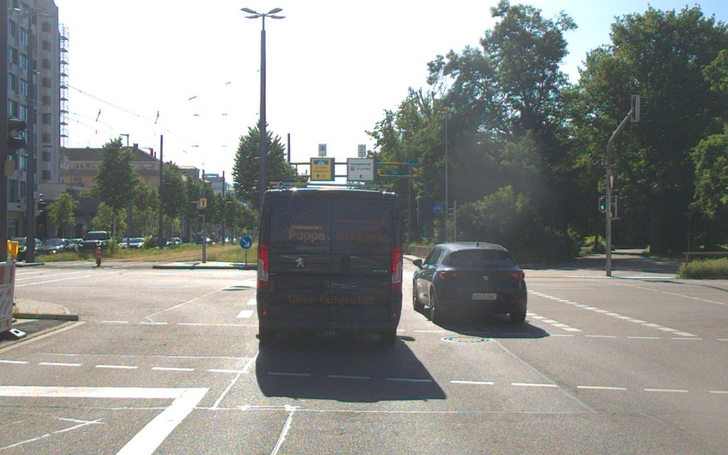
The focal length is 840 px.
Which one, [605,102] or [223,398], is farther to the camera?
[605,102]

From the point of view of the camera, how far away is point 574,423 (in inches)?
288

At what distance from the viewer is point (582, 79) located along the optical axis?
68.4 meters

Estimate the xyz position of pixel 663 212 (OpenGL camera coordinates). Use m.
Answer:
(24.56, 1.19, -68.75)

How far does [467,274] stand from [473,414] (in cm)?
717

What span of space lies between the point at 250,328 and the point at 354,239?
3454mm

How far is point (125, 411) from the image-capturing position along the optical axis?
24.5ft

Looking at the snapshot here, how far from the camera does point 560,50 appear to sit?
59.5 meters

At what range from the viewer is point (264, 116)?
4285cm

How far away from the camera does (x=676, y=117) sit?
5854 cm

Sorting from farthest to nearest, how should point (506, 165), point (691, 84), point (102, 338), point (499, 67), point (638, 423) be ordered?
point (499, 67)
point (691, 84)
point (506, 165)
point (102, 338)
point (638, 423)

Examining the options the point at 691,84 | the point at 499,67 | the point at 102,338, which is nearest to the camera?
the point at 102,338

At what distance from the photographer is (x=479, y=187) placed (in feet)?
176

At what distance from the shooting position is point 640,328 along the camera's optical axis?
14.8 m

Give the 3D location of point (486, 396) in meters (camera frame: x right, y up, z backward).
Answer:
(1.24, -1.64, -8.52)

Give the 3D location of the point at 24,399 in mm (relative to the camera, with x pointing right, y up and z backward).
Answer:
(-3227, -1560, -7946)

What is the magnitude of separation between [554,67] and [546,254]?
19.7m

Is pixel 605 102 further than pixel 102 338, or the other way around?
pixel 605 102

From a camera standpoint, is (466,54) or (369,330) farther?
(466,54)

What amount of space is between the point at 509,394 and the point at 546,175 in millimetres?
42617

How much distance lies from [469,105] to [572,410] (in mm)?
53938

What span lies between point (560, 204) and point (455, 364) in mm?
49544

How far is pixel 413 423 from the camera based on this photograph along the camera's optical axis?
716cm
